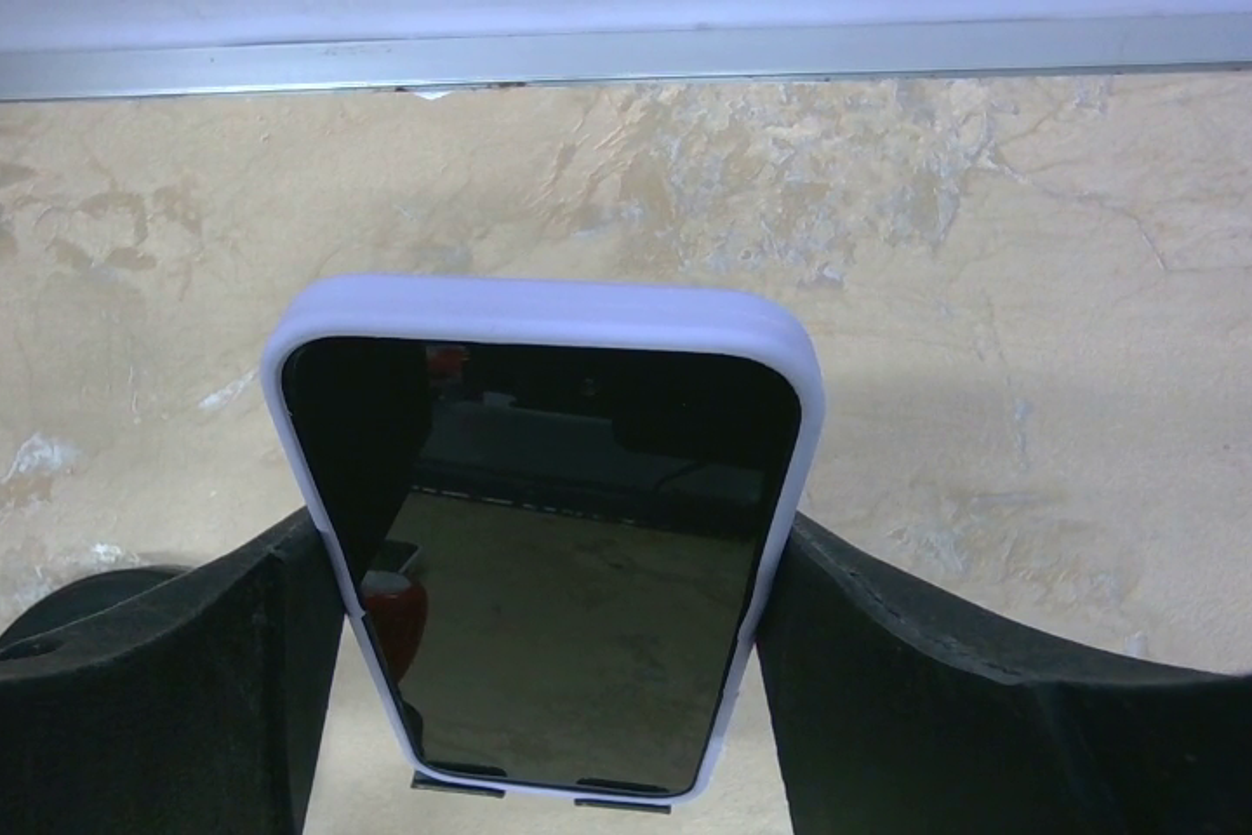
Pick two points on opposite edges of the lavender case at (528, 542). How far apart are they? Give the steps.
Real size ≈ 7.2 cm
Edge pixels: (318, 533), (780, 554)
Apparent size = √((780 - 318)² + (554 - 533)²) = 462 px
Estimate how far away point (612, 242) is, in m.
0.277
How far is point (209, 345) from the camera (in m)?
0.274
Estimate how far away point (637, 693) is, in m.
0.149
